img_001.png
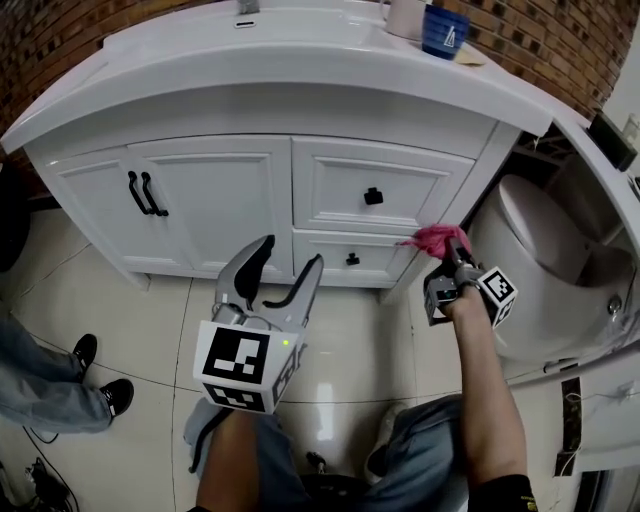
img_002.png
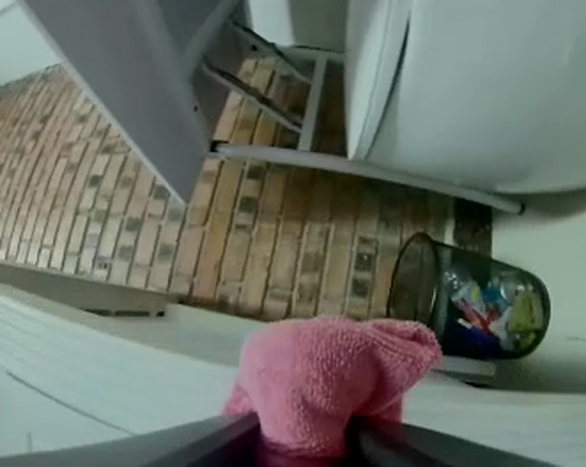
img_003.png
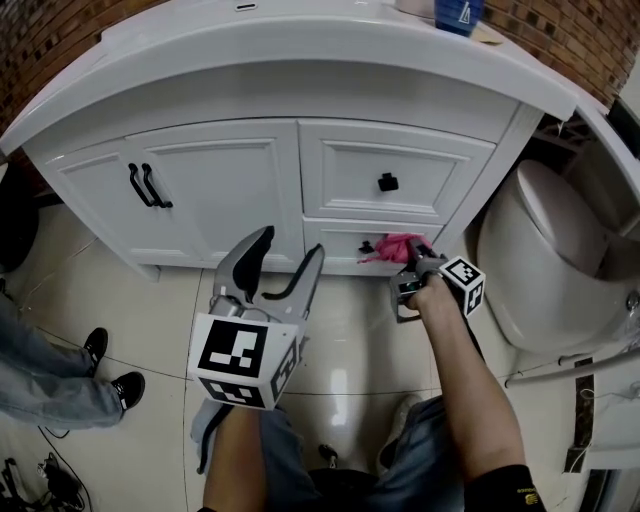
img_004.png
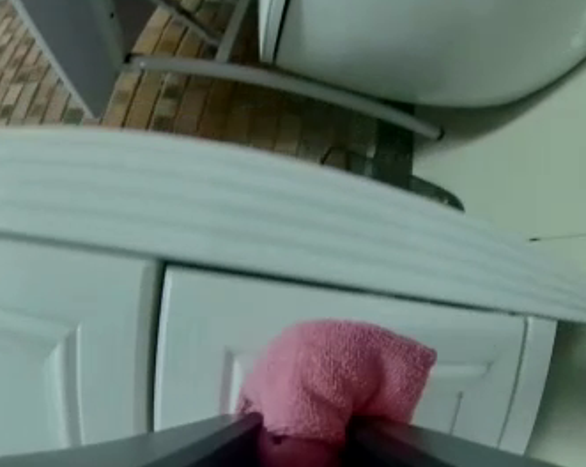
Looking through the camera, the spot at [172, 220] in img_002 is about 26.2 inches away.
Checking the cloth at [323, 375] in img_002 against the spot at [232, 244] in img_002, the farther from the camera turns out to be the spot at [232, 244] in img_002.
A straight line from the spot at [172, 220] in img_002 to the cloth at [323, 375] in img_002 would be 26.7 inches long.
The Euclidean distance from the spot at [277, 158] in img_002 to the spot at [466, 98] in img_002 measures 14.8 inches.
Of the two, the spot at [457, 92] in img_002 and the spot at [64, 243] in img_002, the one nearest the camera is the spot at [457, 92] in img_002.
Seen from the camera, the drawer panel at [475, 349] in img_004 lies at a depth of 5.1 inches.
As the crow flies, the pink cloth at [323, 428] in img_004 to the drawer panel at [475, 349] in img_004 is 4.4 inches.
